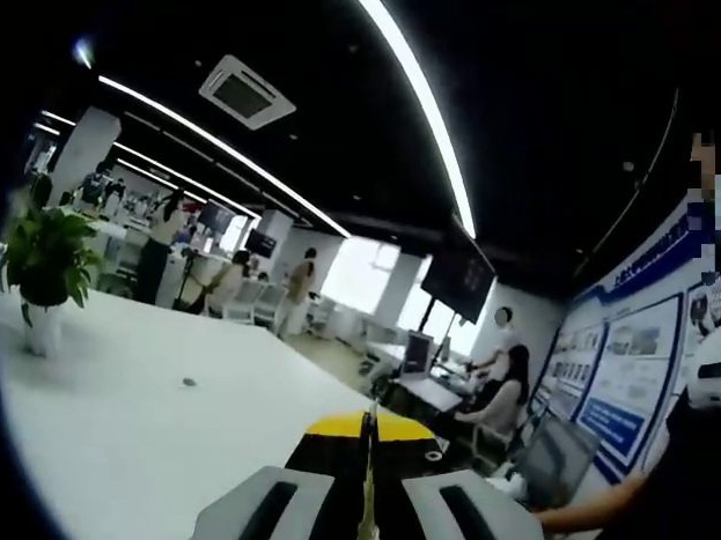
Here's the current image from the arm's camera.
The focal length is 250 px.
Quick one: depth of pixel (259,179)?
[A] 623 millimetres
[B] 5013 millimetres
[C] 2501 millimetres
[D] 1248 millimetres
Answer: B
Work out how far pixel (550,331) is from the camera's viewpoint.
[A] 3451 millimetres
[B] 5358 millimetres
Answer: A
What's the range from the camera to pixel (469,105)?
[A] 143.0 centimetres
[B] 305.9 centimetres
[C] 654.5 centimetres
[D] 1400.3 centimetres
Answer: A
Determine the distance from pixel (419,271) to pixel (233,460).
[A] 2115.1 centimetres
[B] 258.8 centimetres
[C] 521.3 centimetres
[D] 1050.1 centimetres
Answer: C
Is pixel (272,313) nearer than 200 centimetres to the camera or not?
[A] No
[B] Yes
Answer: A
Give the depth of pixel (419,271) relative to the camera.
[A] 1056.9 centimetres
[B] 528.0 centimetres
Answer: B
